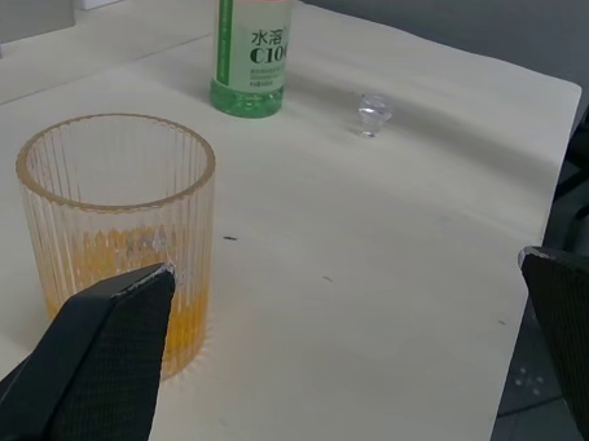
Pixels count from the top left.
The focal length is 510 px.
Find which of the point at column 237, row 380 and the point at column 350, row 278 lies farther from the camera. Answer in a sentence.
The point at column 350, row 278 is deeper.
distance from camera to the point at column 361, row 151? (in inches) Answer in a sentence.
The depth is 16.2 inches.
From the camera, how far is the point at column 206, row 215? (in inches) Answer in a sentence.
It's about 7.4 inches away.
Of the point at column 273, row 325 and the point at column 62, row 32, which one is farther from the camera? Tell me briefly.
The point at column 62, row 32, I'd say.
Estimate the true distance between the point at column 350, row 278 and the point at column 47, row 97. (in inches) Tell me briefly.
11.4 inches or so.
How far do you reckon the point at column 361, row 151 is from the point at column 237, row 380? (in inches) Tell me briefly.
Estimated: 9.4 inches.
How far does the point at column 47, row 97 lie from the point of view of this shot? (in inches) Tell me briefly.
Somewhere near 16.0 inches.
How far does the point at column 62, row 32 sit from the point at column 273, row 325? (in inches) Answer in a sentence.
I get 16.6 inches.
